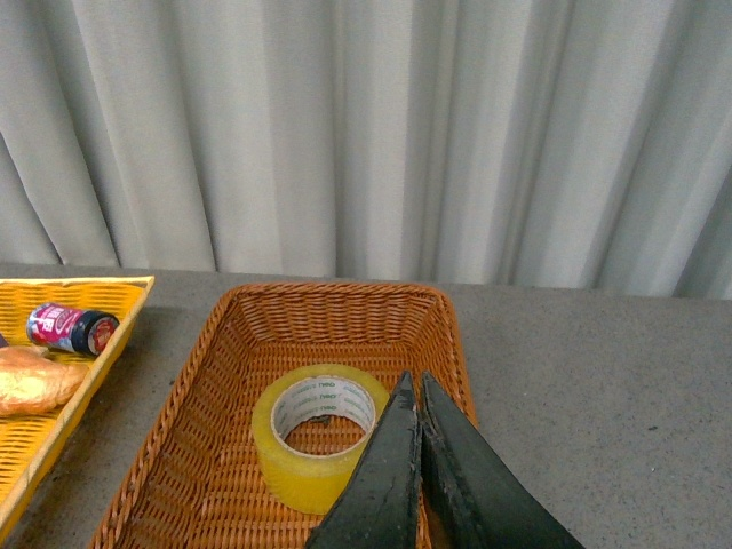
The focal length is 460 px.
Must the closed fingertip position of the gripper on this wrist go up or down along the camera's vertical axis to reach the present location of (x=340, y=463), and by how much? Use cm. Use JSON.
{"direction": "down", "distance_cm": 10.4}

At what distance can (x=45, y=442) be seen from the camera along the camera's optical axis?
1.080ft

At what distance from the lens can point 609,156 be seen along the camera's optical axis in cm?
54.1

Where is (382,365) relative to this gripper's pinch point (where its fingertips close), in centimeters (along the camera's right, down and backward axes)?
(0.9, 6.6, -37.4)

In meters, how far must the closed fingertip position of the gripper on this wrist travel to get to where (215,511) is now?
0.305

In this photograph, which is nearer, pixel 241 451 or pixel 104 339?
pixel 241 451

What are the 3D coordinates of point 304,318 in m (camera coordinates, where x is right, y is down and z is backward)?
(-0.068, 0.042, -0.503)

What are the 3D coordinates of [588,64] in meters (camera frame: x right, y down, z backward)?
(0.251, -0.244, -0.510)

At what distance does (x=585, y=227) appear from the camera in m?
0.595

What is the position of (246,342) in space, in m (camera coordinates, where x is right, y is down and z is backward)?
(-0.128, 0.067, -0.487)

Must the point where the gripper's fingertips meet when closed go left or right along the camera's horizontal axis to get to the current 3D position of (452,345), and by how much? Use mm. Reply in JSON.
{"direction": "right", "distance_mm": 71}

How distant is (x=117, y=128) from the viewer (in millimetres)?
522

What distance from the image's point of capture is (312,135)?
0.531 m

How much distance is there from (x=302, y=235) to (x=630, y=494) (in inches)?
17.61

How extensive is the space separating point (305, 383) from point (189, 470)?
10.9cm

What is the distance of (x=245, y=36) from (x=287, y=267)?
0.943 ft

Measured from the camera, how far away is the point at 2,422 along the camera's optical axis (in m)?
0.415

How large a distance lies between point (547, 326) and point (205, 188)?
47.4 cm

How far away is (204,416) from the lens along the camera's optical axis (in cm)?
38.4

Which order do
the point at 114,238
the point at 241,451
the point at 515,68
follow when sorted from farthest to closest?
the point at 114,238, the point at 515,68, the point at 241,451

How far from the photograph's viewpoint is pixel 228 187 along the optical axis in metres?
0.591

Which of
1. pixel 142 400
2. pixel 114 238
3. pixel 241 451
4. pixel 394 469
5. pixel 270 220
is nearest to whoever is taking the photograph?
pixel 394 469

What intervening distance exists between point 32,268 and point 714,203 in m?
0.932

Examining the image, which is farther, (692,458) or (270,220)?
(270,220)

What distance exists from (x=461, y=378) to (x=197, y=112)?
436 mm

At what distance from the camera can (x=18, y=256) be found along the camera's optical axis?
2.162 feet

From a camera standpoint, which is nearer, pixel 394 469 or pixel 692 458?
pixel 394 469
